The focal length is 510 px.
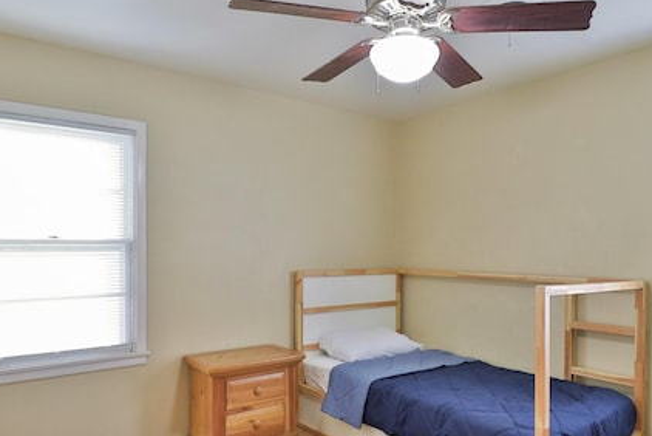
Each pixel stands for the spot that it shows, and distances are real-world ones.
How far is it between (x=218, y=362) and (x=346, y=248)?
1492 mm

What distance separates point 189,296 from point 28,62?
5.30ft

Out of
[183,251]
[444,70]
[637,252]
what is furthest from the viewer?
[183,251]

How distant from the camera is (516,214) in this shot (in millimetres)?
3525

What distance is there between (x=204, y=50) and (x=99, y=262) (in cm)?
138

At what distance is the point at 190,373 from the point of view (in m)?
3.33

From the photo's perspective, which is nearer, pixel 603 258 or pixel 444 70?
pixel 444 70

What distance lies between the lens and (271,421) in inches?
126

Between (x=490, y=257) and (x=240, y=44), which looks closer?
(x=240, y=44)

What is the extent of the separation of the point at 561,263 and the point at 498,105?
1210 millimetres

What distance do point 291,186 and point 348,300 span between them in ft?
3.31

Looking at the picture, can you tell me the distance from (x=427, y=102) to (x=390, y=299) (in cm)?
162

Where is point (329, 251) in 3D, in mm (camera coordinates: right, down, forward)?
(34, 269, 4105)

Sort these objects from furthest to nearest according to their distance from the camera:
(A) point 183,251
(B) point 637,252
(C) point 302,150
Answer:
(C) point 302,150, (A) point 183,251, (B) point 637,252

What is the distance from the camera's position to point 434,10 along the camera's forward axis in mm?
2027

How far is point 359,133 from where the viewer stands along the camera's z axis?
4.34 m

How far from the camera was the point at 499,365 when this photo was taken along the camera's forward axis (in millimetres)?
3520

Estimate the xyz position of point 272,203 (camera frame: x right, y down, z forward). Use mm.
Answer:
(-388, -105, 3795)

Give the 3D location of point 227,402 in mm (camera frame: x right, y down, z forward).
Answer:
(-585, 1108, 3066)

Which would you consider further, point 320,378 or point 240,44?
point 320,378

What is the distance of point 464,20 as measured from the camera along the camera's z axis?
1.88 meters

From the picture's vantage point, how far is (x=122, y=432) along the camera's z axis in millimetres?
3101

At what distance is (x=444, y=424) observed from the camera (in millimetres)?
2509
